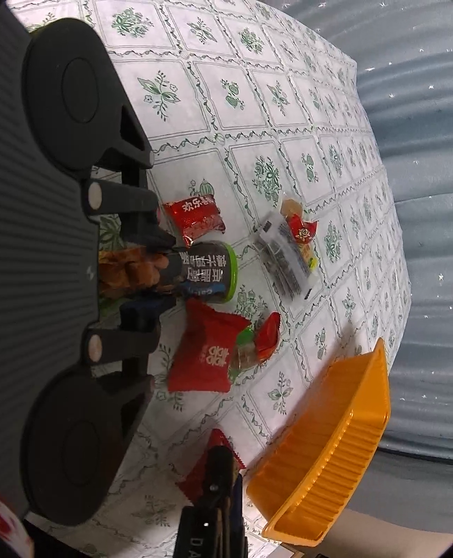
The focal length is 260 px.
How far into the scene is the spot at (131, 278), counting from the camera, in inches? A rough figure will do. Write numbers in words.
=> five inches
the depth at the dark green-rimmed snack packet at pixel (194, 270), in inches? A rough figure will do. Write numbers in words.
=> six inches
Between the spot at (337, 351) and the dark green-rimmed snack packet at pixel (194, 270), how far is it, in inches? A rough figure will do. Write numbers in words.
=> eleven inches
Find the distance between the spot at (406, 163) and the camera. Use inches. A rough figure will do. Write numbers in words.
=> twenty-two inches
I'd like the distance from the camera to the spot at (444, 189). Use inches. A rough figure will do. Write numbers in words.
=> twenty inches
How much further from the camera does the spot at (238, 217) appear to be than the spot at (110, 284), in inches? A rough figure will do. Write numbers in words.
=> four inches
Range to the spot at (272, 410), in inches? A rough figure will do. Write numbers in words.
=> ten inches
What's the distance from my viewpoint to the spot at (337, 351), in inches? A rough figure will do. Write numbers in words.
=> thirteen inches
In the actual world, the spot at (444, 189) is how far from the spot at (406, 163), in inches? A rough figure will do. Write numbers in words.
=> five inches
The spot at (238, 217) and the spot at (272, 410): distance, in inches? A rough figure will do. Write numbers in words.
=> eight inches
